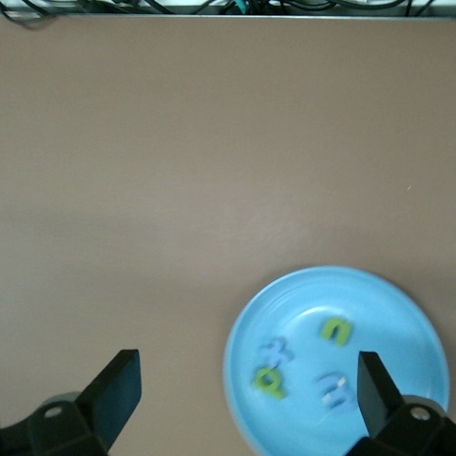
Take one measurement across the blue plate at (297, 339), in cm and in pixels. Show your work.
Physical size ≈ 19.8 cm
Edge pixels: (228, 403), (424, 316)
Size in pixels = √((424 − 228)² + (403 − 316)²) = 214 px
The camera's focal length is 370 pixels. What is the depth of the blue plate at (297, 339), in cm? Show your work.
Depth = focal length × physical size ÷ size in pixels = 370 × 19.8 ÷ 214 = 34.2 cm
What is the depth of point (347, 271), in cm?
33.3
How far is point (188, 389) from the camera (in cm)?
39.0
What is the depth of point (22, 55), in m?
0.477
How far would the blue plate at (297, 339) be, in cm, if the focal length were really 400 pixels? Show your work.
Depth = focal length × physical size ÷ size in pixels = 400 × 19.8 ÷ 214 = 37.0 cm
